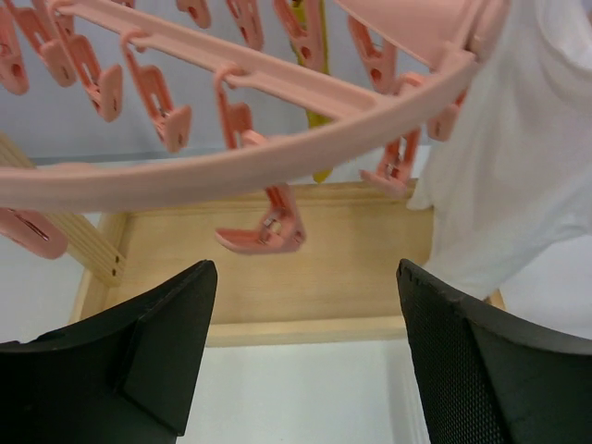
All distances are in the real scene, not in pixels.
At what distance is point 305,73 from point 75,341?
0.367 feet

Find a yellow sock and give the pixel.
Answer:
(316, 118)

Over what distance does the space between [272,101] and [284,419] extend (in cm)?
49.0

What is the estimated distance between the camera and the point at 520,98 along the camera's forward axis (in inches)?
12.09

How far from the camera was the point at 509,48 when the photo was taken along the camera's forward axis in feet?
0.999

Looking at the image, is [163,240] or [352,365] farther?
[163,240]

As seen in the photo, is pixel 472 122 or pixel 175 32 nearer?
pixel 175 32

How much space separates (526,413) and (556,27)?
0.296m

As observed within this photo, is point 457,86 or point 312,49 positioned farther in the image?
point 312,49

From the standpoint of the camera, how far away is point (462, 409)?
0.086 m

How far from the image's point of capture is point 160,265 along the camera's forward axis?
1.843ft

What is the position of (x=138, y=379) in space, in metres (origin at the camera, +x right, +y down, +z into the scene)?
(-0.038, 0.036, 0.083)

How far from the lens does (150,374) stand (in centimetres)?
9.0

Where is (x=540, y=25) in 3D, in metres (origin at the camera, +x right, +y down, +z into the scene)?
(0.178, -0.146, 0.265)

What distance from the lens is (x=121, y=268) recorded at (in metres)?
0.552

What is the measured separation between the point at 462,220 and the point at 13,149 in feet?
1.640

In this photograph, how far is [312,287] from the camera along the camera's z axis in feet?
1.743

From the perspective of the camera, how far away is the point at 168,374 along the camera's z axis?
10.1 cm

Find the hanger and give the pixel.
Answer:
(277, 162)
